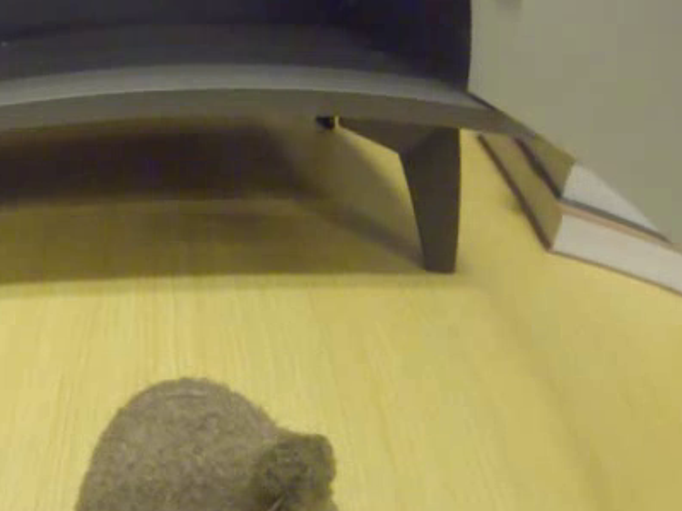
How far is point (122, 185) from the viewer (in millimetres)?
391

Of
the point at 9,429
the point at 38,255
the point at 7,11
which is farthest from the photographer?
the point at 7,11

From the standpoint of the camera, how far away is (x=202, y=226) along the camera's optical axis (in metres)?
0.35

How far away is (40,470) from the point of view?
6.71 inches

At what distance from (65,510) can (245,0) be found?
45.3 cm

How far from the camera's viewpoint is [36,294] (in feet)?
0.86

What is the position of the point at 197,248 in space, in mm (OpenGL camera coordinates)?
(-88, 4, -329)

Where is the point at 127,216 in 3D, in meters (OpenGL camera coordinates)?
(-0.142, 0.032, -0.352)

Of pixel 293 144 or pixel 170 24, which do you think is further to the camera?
pixel 293 144

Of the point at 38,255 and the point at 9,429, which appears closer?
the point at 9,429

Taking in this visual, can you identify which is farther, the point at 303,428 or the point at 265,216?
the point at 265,216

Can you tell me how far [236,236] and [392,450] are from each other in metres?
0.19

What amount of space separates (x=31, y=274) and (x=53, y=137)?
0.852ft

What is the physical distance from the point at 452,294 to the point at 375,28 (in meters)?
0.24

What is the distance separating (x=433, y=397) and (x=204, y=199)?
8.85 inches

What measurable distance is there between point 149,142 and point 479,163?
0.34 metres

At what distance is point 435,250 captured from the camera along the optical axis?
351 millimetres

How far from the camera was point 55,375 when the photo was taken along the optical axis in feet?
0.71

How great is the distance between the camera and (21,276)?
0.28 metres

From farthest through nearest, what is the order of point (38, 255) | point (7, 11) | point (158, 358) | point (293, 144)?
1. point (293, 144)
2. point (7, 11)
3. point (38, 255)
4. point (158, 358)

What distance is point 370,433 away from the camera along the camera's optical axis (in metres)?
0.23

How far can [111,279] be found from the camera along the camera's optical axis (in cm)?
28.8

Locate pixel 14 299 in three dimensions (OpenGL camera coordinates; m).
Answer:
(-0.175, -0.024, -0.256)
